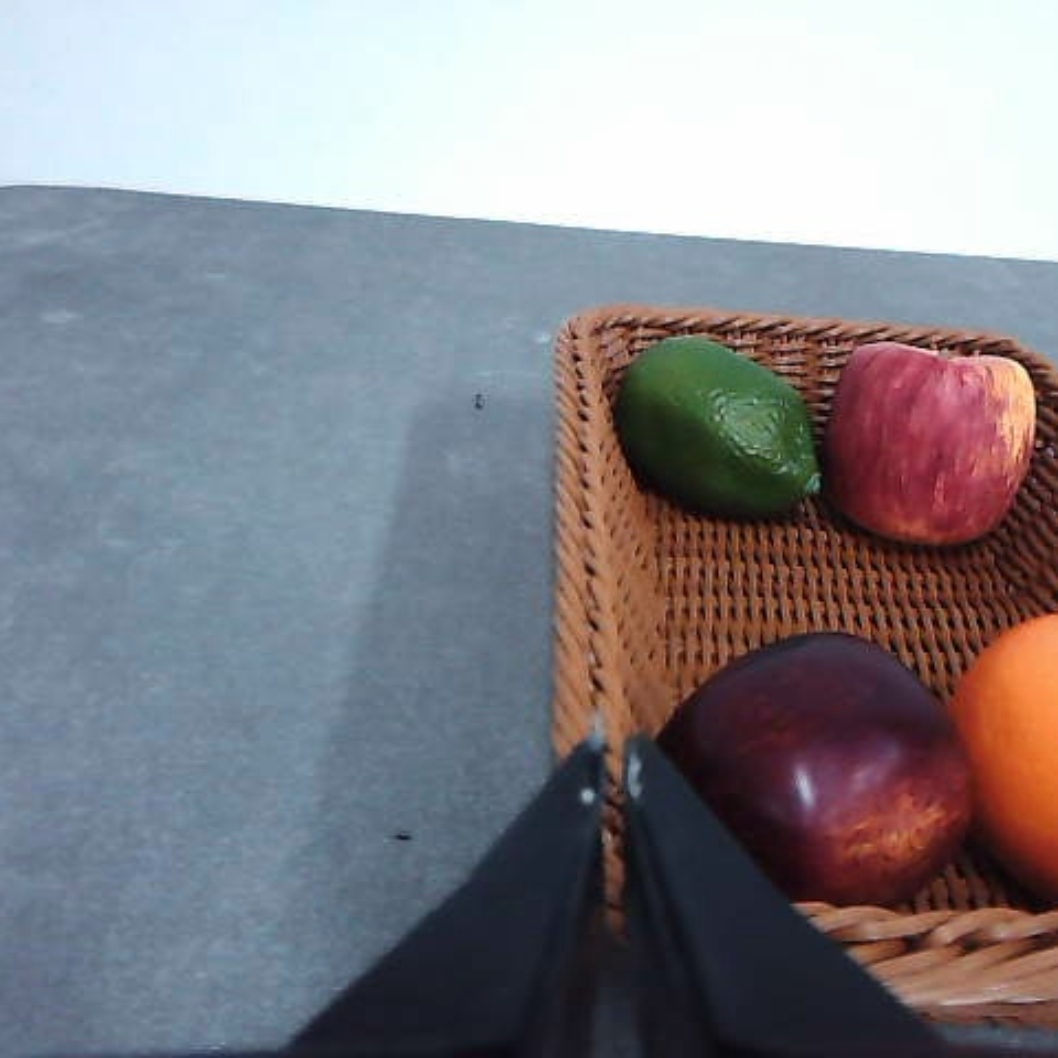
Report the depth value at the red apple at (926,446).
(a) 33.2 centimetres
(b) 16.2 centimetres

(a)

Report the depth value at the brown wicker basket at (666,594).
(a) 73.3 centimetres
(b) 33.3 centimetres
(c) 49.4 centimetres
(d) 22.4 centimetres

(b)

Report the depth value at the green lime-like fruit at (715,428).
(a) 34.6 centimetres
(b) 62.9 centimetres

(a)

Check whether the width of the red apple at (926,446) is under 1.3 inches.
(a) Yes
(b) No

(b)

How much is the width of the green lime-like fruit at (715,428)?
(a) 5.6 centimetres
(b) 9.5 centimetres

(a)

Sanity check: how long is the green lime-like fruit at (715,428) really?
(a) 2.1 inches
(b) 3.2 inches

(b)

